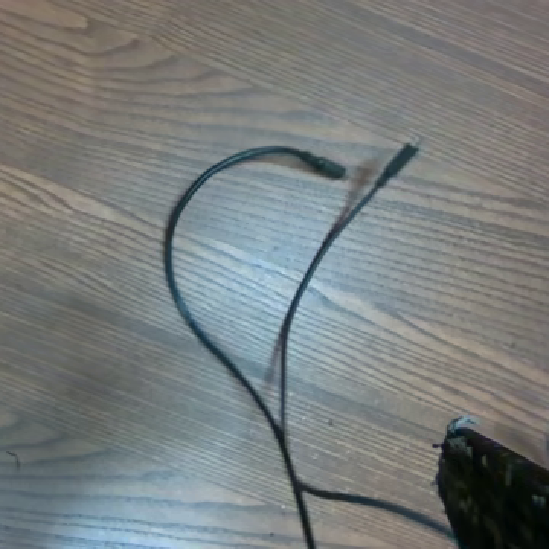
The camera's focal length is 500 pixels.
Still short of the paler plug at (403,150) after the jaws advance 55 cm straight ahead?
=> No.
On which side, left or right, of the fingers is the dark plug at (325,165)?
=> right
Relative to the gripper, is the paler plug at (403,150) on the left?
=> No.
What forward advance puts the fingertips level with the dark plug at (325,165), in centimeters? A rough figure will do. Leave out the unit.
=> 30
